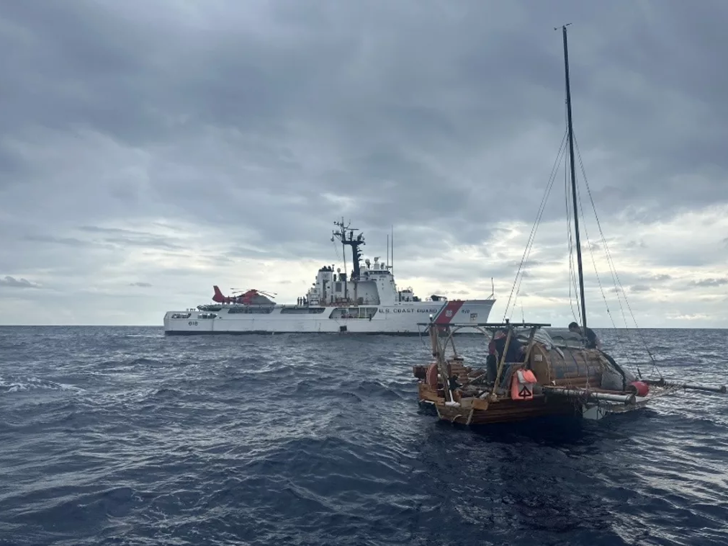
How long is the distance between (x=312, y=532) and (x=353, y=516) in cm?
92

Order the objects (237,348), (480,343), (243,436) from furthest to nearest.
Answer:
(480,343) > (237,348) > (243,436)

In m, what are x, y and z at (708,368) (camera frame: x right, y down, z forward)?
(21.79, 6.06, 30.29)

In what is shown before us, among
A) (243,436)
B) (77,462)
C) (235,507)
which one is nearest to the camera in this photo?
(235,507)

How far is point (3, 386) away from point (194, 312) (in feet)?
162

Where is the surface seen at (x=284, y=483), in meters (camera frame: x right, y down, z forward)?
(-1.58, 4.21, 9.55)

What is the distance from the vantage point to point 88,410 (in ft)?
53.2

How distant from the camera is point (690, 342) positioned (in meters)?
71.6

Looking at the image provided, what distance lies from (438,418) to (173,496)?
29.0 ft

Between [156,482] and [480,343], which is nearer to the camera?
[156,482]

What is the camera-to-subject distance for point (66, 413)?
51.4 ft

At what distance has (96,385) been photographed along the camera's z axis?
22.2 meters

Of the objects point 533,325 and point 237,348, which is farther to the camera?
point 237,348

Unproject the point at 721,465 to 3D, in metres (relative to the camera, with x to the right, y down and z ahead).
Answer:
(8.35, 4.51, 11.17)

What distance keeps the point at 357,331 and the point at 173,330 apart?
29.1 metres

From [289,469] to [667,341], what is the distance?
3085 inches

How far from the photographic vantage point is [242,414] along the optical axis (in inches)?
615

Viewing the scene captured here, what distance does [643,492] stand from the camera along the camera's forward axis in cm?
945

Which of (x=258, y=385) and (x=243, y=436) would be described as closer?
(x=243, y=436)

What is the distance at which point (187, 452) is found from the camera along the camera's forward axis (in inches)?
448

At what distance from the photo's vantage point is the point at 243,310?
67.1 meters

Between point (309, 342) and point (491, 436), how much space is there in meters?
39.6

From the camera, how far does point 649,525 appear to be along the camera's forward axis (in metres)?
7.99
